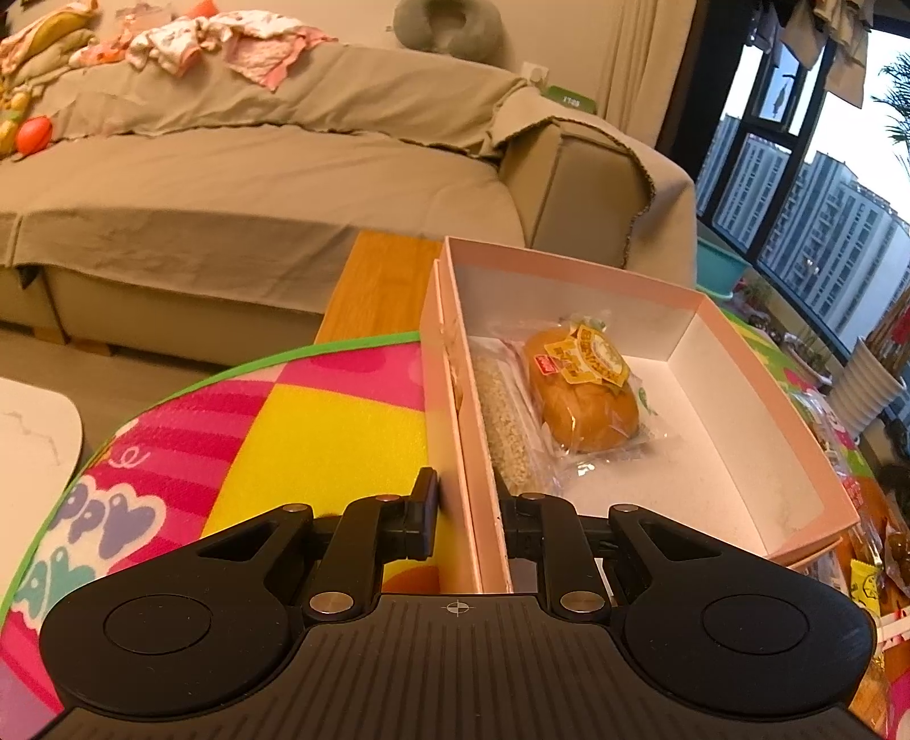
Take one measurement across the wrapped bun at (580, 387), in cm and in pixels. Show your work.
True span ≈ 5.3 cm
Edges: (533, 399), (630, 376)
Apparent span = √((630 - 533)² + (399 - 376)²) = 100 px
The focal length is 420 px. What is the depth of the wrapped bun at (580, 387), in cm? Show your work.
Depth = focal length × true span / apparent span = 420 × 5.3 / 100 = 22.3 cm
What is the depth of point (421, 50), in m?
1.130
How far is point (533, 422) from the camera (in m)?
0.211
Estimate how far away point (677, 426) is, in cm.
24.3
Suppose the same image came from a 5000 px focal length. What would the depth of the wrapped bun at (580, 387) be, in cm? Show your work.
Depth = focal length × true span / apparent span = 5000 × 5.3 / 100 = 265.0 cm
